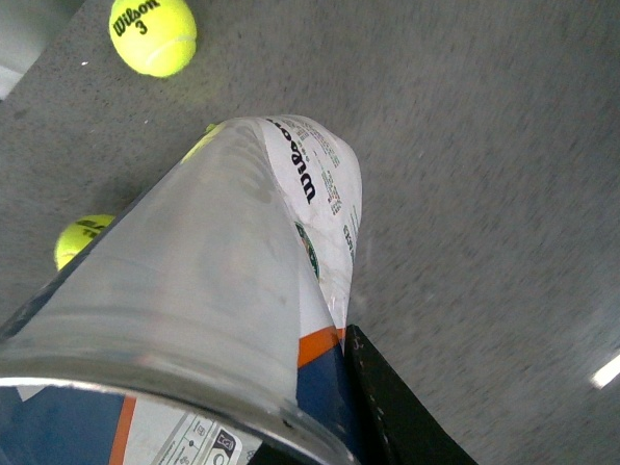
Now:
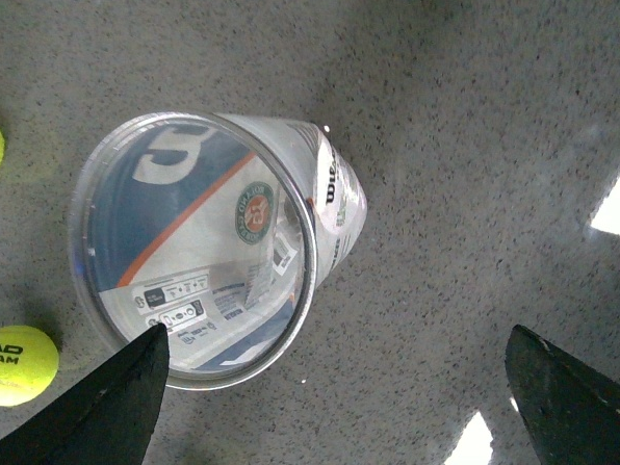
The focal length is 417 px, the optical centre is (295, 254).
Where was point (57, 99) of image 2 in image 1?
[259, 38]
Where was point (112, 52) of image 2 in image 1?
[332, 21]
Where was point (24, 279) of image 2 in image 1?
[142, 182]
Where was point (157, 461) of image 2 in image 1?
hidden
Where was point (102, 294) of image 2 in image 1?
moved
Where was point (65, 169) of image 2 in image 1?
[235, 100]
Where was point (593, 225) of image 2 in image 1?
out of view
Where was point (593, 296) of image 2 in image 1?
out of view
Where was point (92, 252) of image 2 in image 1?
moved
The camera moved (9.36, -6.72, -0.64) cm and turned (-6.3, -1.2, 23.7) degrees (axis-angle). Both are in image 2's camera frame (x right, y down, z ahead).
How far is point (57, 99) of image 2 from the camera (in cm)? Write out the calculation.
In image 1: (259, 38)
Lens distortion: small
Corrected for the turn = (259, 38) rotated by (6.3, 1.2, -23.7) degrees = (167, 12)
Shift in x = 167 - 57 = 110 px
Pixels from centre = 167 - 295 = -128 px
Depth = (focal length * move right - pixels from centre * move ahead) / shift = (417 * 9.36 - (-128) * (-0.64)) / 110 = (3903.12 - 81.92) / 110 = 3821.2 / 110 = 34.7 cm
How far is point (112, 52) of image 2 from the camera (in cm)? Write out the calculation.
In image 1: (332, 21)
Lens distortion: small
Corrected for the turn = (332, 21) rotated by (6.3, 1.2, -23.7) degrees = (230, -39)
Shift in x = 230 - 112 = 118 px
Pixels from centre = 230 - 295 = -65 px
Depth = (focal length * move right - pixels from centre * move ahead) / shift = (417 * 9.36 - (-65) * (-0.64)) / 118 = (3903.12 - 41.6) / 118 = 3861.52 / 118 = 32.7 cm
